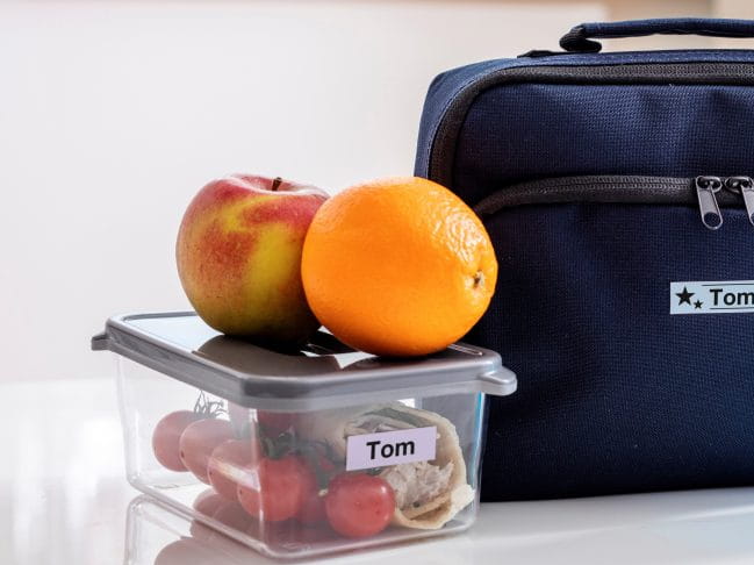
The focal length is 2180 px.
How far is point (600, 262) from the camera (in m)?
0.981
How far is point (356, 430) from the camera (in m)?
0.880
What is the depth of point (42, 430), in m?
1.064
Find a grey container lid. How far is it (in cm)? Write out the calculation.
Location: (294, 370)
Edges: (94, 345), (515, 388)
Span in pixels = √((515 - 94)² + (388 - 345)²) = 423 px
Physical span ≈ 17.3 cm
Depth = focal length · physical span / span in pixels = 2180 · 17.3 / 423 = 89.2 cm
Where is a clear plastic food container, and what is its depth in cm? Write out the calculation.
Location: (302, 434)
Edges: (120, 406), (478, 463)
Span in pixels = √((478 - 120)² + (463 - 406)²) = 363 px
Physical span ≈ 14.8 cm
Depth = focal length · physical span / span in pixels = 2180 · 14.8 / 363 = 88.9 cm
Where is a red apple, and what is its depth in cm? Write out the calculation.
Location: (249, 257)
Edges: (242, 174), (258, 342)
Span in pixels = √((258 - 242)² + (342 - 174)²) = 169 px
Physical span ≈ 7.1 cm
Depth = focal length · physical span / span in pixels = 2180 · 7.1 / 169 = 91.6 cm
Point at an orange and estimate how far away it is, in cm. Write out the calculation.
Location: (396, 265)
Edges: (303, 256), (494, 277)
Span in pixels = √((494 - 303)² + (277 - 256)²) = 192 px
Physical span ≈ 7.8 cm
Depth = focal length · physical span / span in pixels = 2180 · 7.8 / 192 = 88.6 cm
